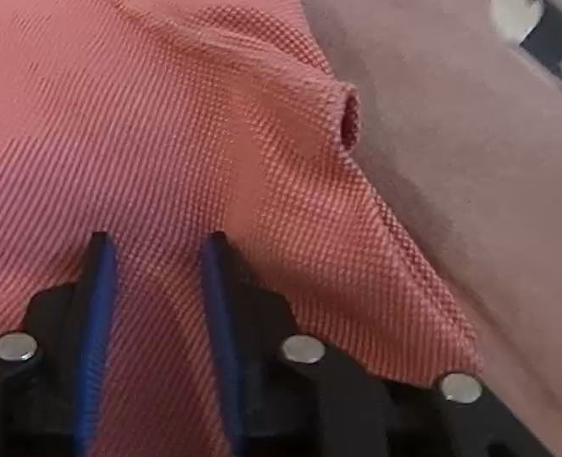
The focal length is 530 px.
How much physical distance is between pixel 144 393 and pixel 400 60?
0.484 ft

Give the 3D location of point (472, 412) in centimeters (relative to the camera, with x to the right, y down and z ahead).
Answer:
(3.0, 2.9, 7.4)

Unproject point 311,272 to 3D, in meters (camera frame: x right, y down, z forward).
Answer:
(0.007, 0.010, 0.113)

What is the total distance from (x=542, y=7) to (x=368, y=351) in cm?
22.3

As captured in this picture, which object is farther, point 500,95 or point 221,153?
point 500,95

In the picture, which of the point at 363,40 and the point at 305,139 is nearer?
the point at 305,139

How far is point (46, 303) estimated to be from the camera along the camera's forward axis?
8.8 centimetres

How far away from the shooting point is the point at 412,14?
0.670ft

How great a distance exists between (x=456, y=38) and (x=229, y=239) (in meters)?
0.145

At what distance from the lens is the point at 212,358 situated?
0.102 m

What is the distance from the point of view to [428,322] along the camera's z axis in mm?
108

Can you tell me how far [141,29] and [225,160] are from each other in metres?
0.045

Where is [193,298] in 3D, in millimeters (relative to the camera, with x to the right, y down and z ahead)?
(-19, 16, 115)

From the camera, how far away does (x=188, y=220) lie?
0.121 metres

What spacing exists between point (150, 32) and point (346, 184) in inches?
2.63

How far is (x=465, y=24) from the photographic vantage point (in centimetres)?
21.1

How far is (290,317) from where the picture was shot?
0.095 metres

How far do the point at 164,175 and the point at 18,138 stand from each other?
3.6 cm

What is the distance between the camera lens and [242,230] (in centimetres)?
11.9

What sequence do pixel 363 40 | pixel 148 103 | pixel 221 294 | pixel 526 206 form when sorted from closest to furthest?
1. pixel 221 294
2. pixel 148 103
3. pixel 526 206
4. pixel 363 40

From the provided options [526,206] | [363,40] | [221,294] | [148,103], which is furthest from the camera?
[363,40]

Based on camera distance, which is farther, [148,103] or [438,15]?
[438,15]

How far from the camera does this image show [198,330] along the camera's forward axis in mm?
113
